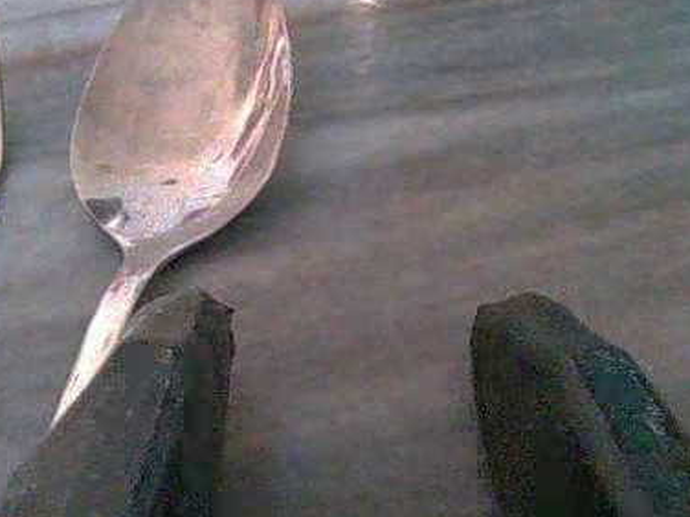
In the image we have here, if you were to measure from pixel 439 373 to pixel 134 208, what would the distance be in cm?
5.7

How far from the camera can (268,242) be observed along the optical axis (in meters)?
0.121

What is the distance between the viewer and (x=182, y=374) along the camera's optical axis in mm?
80

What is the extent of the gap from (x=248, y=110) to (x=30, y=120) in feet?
0.159

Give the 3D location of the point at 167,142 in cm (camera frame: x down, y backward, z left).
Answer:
(-2.1, -13.0, 3.2)

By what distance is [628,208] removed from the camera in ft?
0.405

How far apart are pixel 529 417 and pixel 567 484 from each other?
0.043 feet

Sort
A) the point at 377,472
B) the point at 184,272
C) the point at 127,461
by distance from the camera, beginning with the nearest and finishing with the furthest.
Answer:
the point at 127,461 < the point at 377,472 < the point at 184,272

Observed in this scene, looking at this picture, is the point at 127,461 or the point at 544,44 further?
the point at 544,44

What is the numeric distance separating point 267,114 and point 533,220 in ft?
0.163

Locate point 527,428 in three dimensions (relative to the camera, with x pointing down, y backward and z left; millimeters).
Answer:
(20, -88, -22)

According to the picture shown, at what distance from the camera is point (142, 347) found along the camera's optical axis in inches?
3.35

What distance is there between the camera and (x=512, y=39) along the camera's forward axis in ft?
0.508

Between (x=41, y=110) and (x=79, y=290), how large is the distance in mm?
51

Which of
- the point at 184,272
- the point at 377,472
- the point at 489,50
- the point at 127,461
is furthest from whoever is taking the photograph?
the point at 489,50

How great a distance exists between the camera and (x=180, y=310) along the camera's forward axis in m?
0.100

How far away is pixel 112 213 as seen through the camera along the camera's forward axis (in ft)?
0.399

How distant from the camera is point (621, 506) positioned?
0.211ft

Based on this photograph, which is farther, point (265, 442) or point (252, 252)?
point (252, 252)

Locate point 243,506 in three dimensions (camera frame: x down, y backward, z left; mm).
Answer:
(32, -94, 13)

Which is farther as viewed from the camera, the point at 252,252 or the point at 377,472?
the point at 252,252

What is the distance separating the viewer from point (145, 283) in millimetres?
113

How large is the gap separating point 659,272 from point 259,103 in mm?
73
